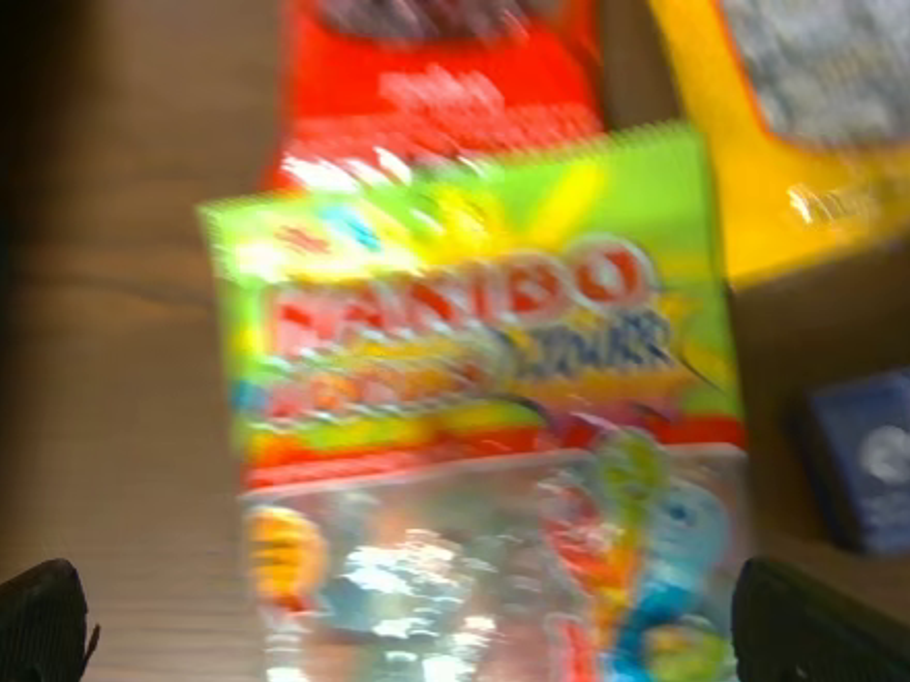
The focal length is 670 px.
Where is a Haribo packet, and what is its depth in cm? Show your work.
Pixel: (491, 435)
Edges: (247, 488), (744, 428)
Apparent size = √((744 - 247)² + (488 - 428)²) = 501 px
Real size ≈ 12.6 cm
Depth = focal length × real size / apparent size = 670 × 12.6 / 501 = 16.9 cm
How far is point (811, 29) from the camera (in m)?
0.17
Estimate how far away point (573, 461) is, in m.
0.16
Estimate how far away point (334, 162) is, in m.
0.19
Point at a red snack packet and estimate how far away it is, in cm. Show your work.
Pixel: (435, 81)
Edges: (290, 95), (594, 95)
Apparent size = 594 - 290 = 304 px
Real size ≈ 8.8 cm
Depth = focal length × real size / apparent size = 670 × 8.8 / 304 = 19.4 cm
